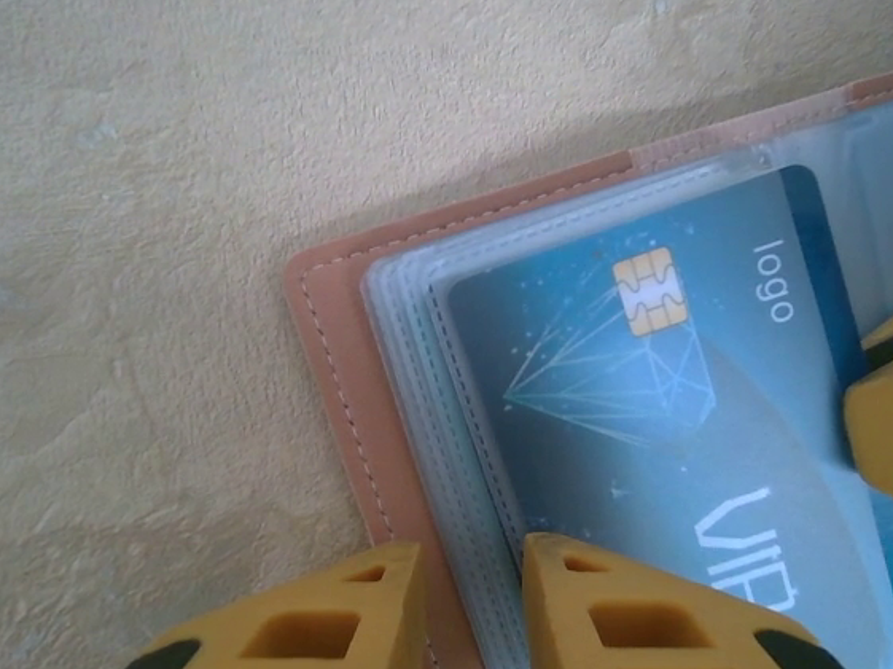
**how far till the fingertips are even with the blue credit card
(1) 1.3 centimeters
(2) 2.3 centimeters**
1

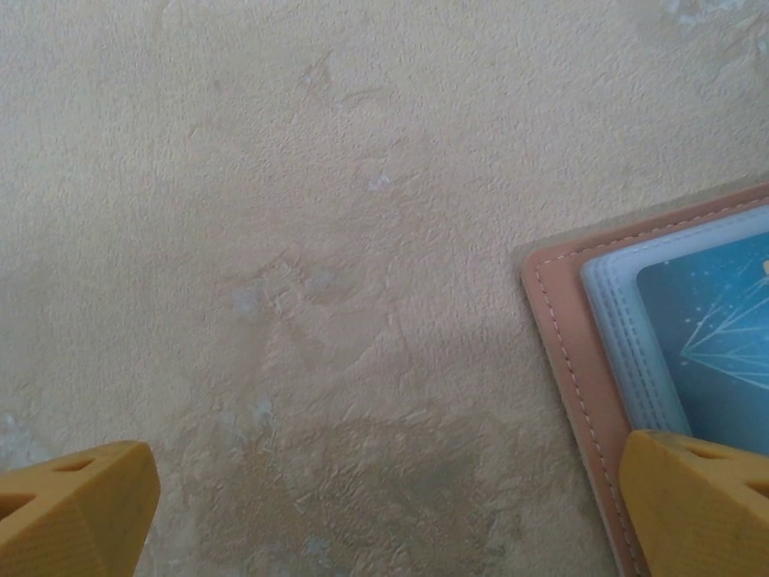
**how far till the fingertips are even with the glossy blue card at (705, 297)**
1.2 centimeters.

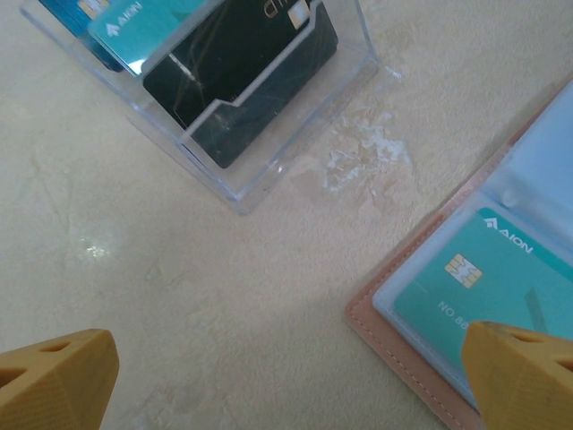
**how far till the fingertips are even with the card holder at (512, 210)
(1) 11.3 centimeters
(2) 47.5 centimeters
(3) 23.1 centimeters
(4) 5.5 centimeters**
4

